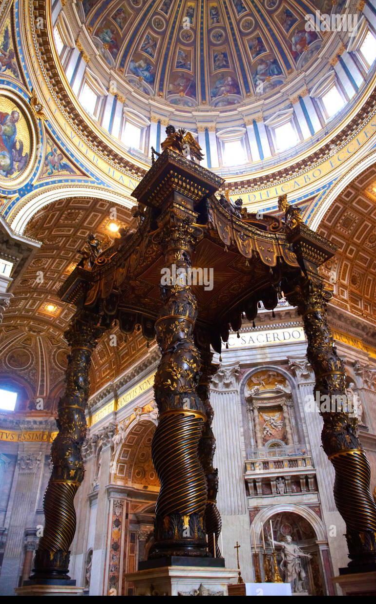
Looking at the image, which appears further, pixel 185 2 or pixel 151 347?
pixel 185 2

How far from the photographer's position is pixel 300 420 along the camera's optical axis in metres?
13.0

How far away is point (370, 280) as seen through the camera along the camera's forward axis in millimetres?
17009

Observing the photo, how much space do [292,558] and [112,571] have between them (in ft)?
24.5

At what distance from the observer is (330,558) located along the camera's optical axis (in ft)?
35.2

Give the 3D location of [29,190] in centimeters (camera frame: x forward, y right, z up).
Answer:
(1262, -456, 320)

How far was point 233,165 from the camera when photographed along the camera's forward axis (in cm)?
1879

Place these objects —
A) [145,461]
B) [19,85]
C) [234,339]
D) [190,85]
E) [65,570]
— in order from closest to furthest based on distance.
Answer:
[65,570]
[19,85]
[234,339]
[145,461]
[190,85]

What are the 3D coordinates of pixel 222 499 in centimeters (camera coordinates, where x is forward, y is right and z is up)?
(1189, 93, -534)

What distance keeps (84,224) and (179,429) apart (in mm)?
12739

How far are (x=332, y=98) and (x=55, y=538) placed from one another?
58.5ft

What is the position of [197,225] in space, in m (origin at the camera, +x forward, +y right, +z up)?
(5.41, 0.12, 0.94)

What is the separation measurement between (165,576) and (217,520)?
12.2 feet

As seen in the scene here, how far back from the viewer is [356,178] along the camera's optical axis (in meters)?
14.8

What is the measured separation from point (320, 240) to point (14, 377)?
820 inches

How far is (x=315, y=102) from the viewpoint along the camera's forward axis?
1826 cm

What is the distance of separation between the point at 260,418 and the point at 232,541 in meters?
3.53

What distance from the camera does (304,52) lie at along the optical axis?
19.3m

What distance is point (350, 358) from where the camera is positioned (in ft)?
49.1

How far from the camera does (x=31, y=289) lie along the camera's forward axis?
18065 mm

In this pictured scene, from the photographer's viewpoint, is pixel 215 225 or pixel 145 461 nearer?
pixel 215 225

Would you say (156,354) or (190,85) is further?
(190,85)

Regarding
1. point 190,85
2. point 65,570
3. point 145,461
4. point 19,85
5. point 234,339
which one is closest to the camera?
point 65,570
